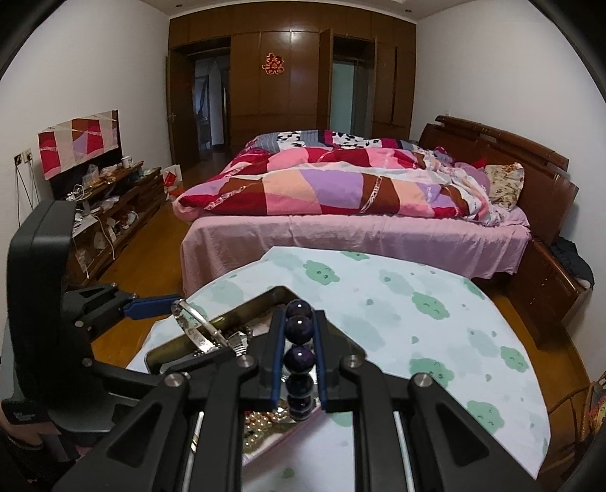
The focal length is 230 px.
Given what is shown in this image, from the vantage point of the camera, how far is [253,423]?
0.17 m

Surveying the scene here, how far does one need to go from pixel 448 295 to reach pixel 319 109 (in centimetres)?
313.2

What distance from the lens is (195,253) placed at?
2.848 feet

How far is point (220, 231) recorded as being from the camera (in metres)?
0.84

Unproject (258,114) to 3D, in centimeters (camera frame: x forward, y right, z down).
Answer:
(270.3, -50.0, -195.7)

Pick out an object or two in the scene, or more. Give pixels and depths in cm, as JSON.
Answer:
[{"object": "red paper double-happiness sign", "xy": [274, 63], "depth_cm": 225.7}, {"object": "bed", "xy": [341, 235], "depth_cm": 86.7}]

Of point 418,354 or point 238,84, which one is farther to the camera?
point 238,84

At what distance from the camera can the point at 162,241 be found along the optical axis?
1.57m

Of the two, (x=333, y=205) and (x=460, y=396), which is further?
(x=333, y=205)

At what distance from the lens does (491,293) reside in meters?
1.10

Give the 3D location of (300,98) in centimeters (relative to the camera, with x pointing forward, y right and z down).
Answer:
(260.0, 6.2, -215.3)

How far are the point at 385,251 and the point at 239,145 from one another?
2.84m

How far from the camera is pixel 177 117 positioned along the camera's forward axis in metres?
2.63

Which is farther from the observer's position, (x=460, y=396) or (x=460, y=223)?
(x=460, y=223)

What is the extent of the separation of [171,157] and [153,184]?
1.28 m

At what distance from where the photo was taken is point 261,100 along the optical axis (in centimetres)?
258.2

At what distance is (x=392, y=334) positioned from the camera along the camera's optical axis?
11.31 inches

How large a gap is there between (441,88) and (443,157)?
1.35 m
